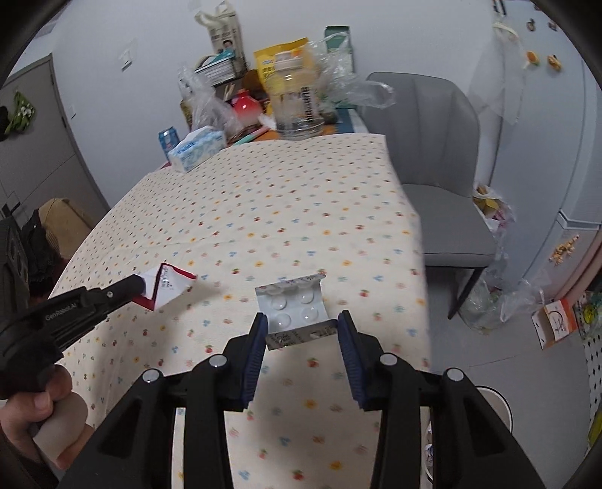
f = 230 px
Operator: Determine whether the spot at pixel <429, 349> is positioned at a distance of less than 0.1 meters from the camera.
(A) No
(B) Yes
Robot: A
Operator: How far away from the viewer does the tissue box at <198, 149> sit?
(A) 0.29 meters
(B) 1.31 meters
(C) 0.79 meters
(D) 0.48 meters
Robot: D
Operator: Find the depth of the blue can at <168, 138>.
(A) 0.13 meters
(B) 0.58 meters
(C) 0.06 meters
(D) 0.27 meters
Robot: B
Operator: Work out how far the red jar at <247, 106> is from the camera's viewpoint.
(A) 1.10 meters
(B) 0.62 meters
(C) 1.98 meters
Robot: B
Operator: What's the distance to the spot at pixel <289, 409> from the camera position?
(A) 0.14 meters
(B) 0.10 meters
Robot: A
Operator: please estimate depth for the spot at pixel <236, 439>
(A) 0.19 meters
(B) 0.12 meters
Robot: B
Operator: Is the table at <286, 211> or the spot at pixel <403, 143> the nearer one?
(A) the spot at pixel <403, 143>
(B) the table at <286, 211>
Robot: B
Operator: Need to know the nearer one: the wrapper at <166, 284> or the bent silver pill blister pack at <297, 310>.
(A) the bent silver pill blister pack
(B) the wrapper
Robot: A
